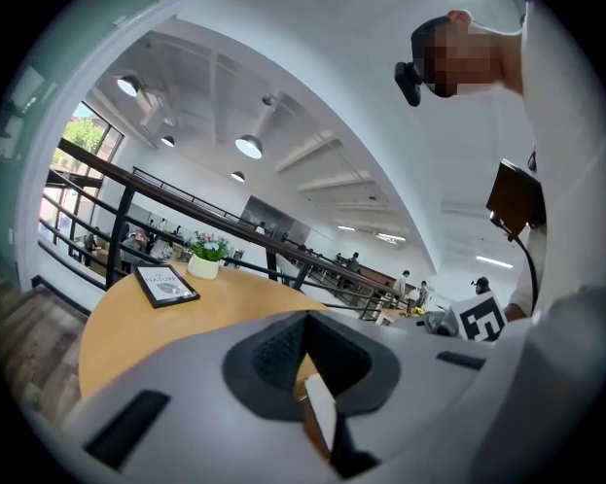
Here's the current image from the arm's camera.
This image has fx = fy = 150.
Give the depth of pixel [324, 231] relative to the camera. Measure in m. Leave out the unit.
6.112
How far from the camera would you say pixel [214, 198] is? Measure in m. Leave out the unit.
4.567
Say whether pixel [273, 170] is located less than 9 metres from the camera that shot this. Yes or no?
Yes
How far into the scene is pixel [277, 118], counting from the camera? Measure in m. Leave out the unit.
2.748
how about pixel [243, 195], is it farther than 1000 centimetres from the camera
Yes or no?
No
